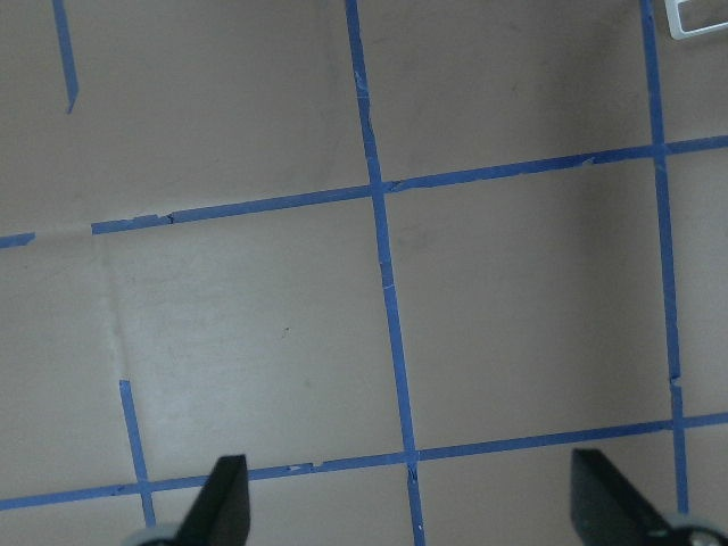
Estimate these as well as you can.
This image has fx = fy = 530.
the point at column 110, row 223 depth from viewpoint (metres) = 0.461
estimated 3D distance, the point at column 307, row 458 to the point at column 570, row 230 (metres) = 0.308
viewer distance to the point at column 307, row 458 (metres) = 0.481
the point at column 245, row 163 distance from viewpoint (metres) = 0.453
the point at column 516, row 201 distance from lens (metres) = 0.450
